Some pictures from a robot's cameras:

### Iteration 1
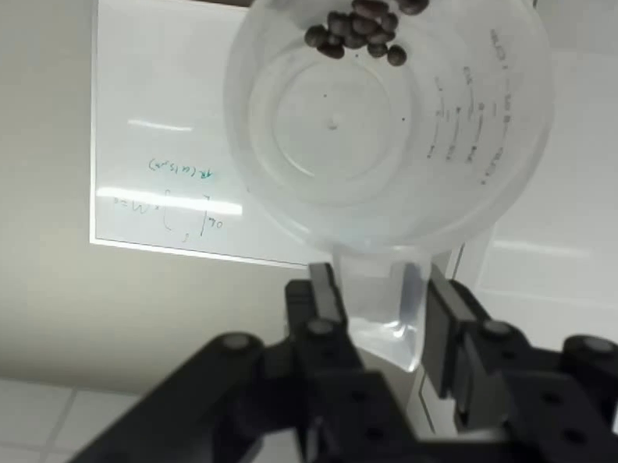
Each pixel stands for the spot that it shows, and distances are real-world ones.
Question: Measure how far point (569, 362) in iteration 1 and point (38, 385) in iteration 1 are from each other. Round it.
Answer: 3.7 metres


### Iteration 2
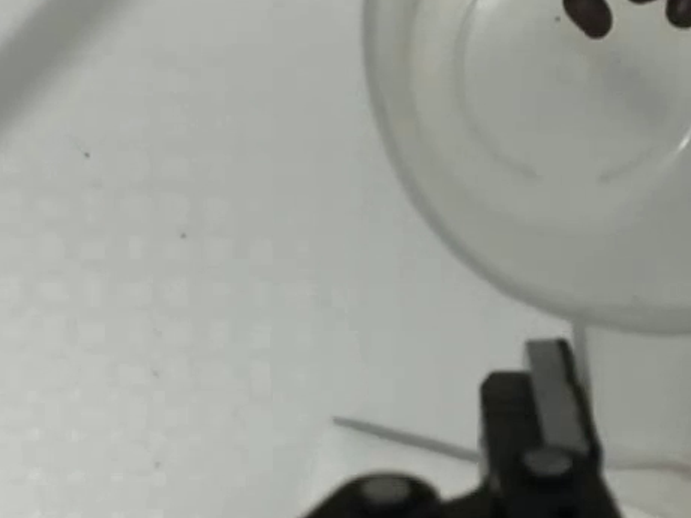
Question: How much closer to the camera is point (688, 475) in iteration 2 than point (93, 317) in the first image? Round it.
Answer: 2.9 metres

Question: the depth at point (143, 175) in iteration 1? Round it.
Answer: 2.7 metres

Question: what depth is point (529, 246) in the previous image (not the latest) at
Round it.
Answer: 1.4 metres

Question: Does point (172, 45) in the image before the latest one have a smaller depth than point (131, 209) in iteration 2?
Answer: no

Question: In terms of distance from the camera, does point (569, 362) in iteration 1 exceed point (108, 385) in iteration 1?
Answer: no

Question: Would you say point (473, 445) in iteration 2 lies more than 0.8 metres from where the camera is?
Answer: no

